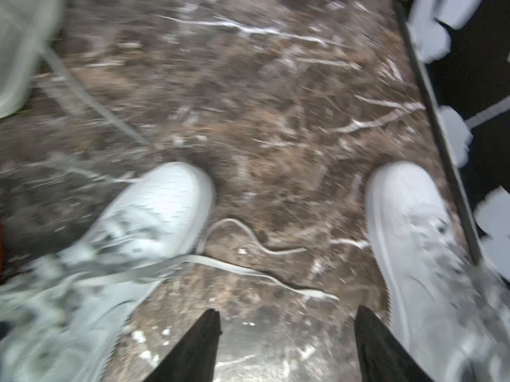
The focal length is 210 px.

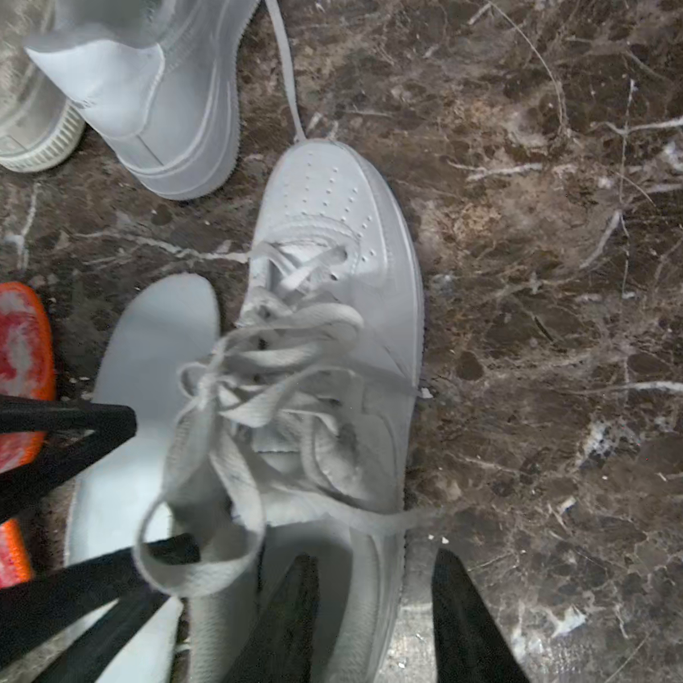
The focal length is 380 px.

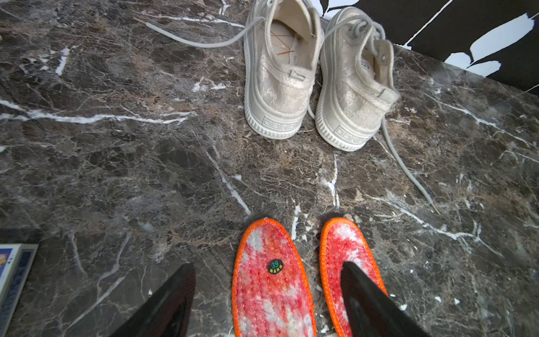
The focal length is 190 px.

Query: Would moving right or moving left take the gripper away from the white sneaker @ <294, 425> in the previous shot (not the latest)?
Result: right
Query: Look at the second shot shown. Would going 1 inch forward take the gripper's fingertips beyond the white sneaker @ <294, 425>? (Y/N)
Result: N
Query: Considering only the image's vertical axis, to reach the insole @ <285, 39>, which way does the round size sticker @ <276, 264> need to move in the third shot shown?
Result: up
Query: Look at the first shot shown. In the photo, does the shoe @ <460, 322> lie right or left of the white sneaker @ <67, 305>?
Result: right
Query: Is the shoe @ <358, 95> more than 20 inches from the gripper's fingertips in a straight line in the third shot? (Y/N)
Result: N
